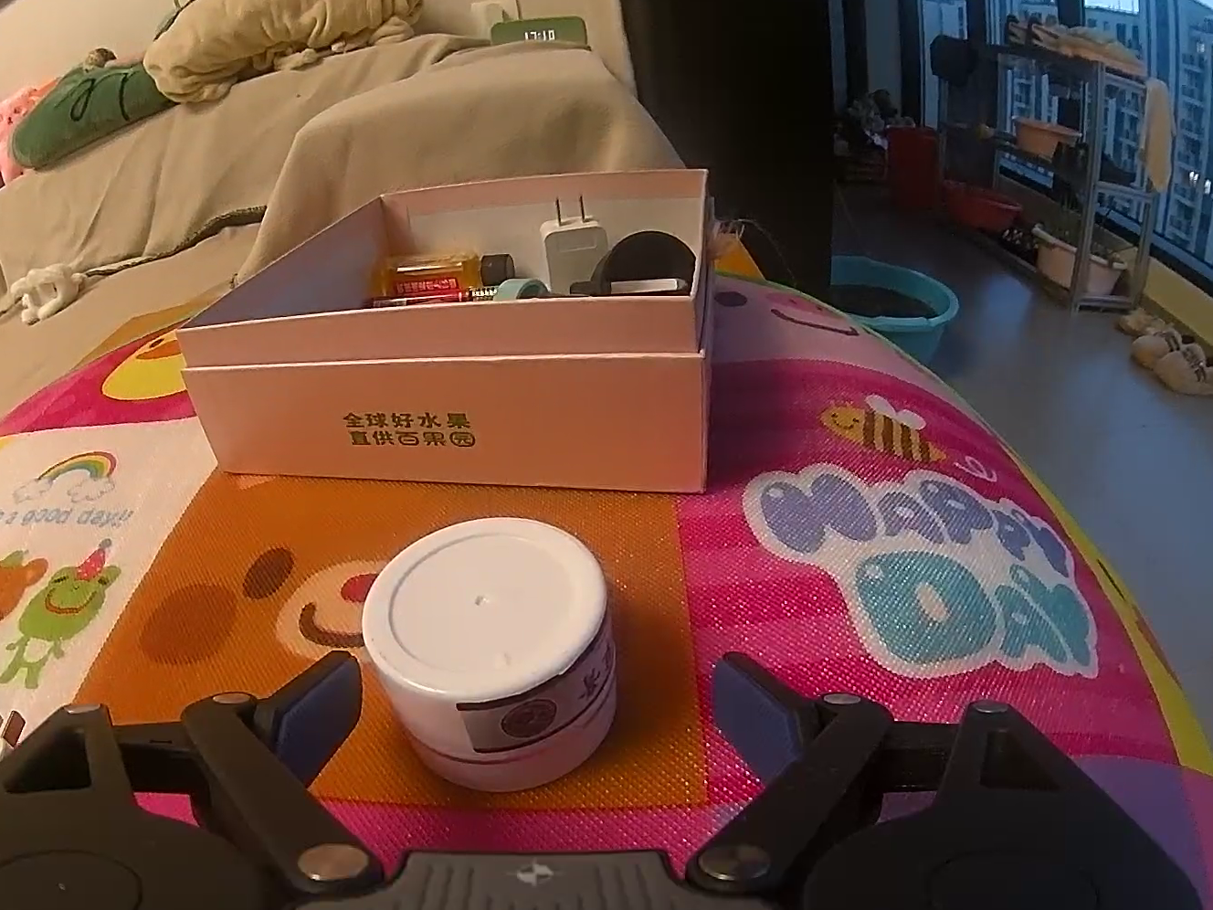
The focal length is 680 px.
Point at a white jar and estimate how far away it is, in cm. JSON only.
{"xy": [493, 653], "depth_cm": 13.3}
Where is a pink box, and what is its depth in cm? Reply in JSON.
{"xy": [452, 425], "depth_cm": 22.8}
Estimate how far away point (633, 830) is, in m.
0.137
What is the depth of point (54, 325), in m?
0.858
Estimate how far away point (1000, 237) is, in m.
1.867
